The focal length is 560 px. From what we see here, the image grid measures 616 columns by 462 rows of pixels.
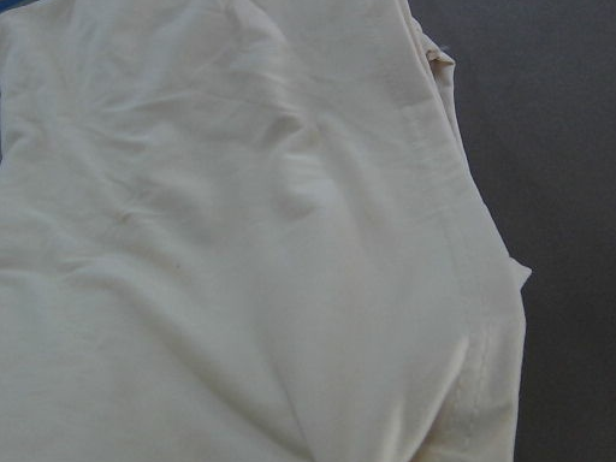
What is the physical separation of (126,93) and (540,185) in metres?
0.253

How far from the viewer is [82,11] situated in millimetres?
375

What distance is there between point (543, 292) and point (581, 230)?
3.5 cm

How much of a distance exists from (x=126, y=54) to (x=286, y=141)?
0.135 meters

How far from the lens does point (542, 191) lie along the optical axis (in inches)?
10.77

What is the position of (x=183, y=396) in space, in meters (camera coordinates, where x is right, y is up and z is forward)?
(-0.067, -0.089, 0.301)

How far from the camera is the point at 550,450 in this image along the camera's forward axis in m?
0.250

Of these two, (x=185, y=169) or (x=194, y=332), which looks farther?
(x=185, y=169)

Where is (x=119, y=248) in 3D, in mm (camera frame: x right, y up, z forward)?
(-117, -11, 345)

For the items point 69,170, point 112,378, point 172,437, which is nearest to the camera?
point 172,437

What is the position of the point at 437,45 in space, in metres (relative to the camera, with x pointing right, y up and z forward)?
(0.071, 0.102, 0.305)

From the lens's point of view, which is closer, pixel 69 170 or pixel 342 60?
pixel 342 60

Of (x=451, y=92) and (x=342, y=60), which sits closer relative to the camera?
(x=451, y=92)

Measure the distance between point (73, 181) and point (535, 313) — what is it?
0.947ft

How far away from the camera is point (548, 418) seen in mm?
252

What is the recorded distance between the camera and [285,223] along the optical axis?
296mm

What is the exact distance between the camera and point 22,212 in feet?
1.248

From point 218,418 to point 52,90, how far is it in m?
0.242

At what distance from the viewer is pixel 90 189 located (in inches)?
14.07

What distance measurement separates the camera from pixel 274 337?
28.0 cm

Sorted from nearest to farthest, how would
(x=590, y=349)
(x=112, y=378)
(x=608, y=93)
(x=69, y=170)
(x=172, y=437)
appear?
(x=590, y=349)
(x=608, y=93)
(x=172, y=437)
(x=112, y=378)
(x=69, y=170)

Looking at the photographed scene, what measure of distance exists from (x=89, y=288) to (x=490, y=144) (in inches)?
9.84

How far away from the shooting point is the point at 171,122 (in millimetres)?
340
